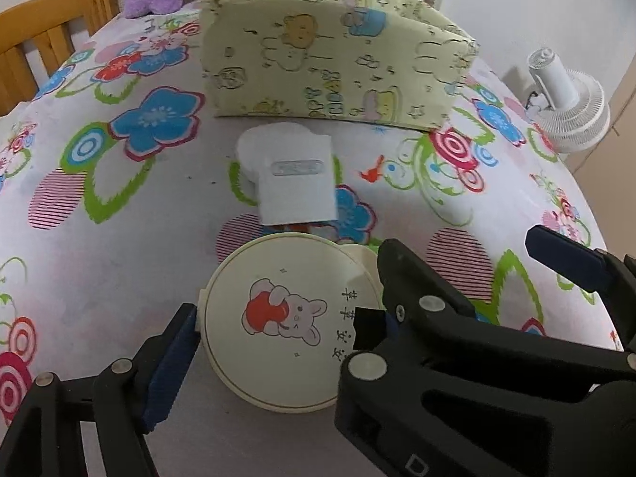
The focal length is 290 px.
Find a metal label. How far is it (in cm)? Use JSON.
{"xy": [297, 168], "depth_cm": 14.3}
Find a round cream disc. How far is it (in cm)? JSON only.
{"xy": [266, 379], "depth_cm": 9.7}
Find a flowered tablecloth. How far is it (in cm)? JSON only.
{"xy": [95, 279], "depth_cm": 14.0}
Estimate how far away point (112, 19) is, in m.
0.391
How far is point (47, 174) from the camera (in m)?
0.176
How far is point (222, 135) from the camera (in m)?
0.204
